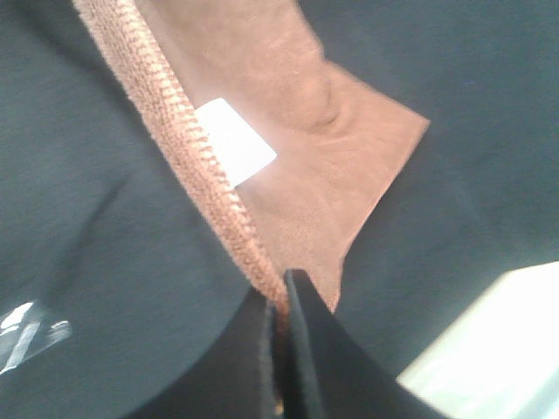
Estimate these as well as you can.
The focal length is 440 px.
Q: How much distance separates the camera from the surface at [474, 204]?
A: About 48.1 cm
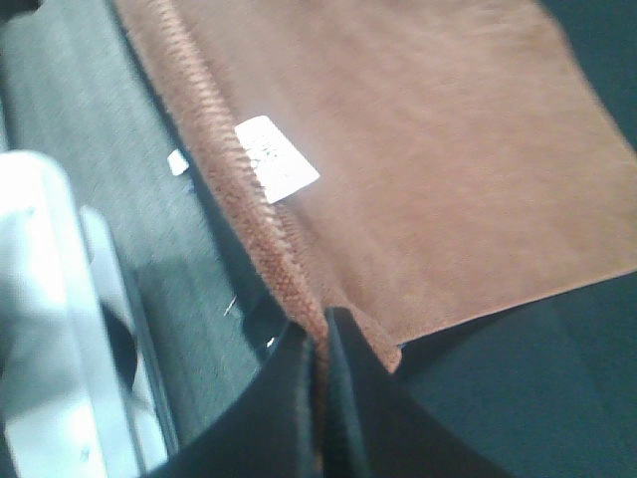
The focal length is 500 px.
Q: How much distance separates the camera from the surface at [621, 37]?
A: About 47.9 cm
